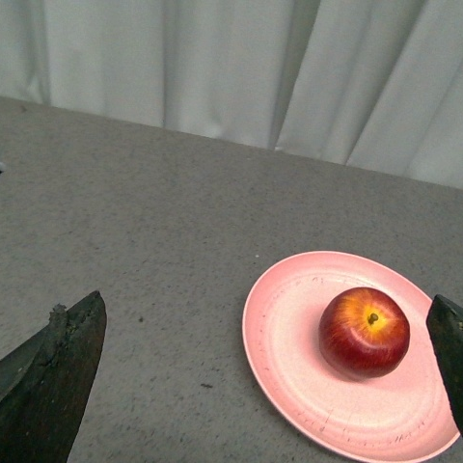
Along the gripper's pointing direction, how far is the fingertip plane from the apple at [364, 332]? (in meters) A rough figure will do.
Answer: 0.17
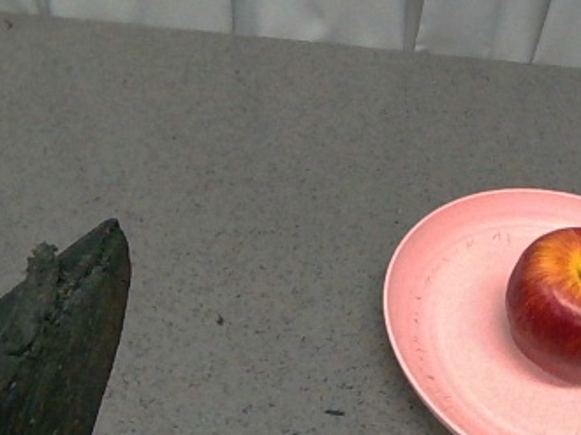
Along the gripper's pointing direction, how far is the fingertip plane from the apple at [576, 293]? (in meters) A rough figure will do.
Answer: 0.20
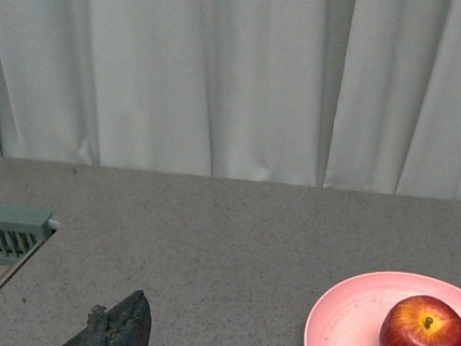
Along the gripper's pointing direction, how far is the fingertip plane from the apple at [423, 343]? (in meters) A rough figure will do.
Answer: 0.20
